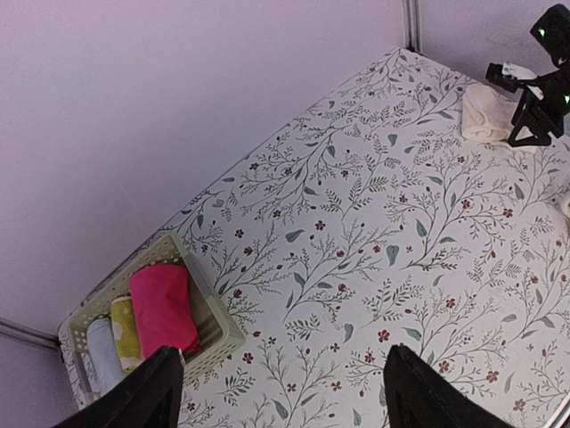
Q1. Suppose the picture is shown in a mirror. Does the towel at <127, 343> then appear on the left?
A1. no

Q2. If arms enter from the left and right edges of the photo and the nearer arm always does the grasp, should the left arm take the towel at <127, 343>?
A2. yes

